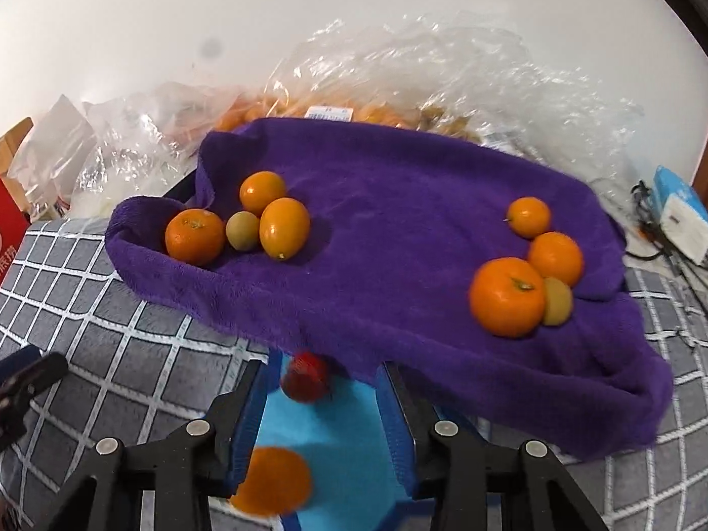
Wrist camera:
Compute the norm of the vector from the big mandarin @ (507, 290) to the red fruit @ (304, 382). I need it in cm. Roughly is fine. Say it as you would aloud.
Ten centimetres.
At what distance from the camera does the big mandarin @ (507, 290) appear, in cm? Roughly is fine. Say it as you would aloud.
Thirteen centimetres.
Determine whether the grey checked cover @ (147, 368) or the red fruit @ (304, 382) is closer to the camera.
The red fruit.
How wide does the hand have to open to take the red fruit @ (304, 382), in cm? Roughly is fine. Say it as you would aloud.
Two centimetres.
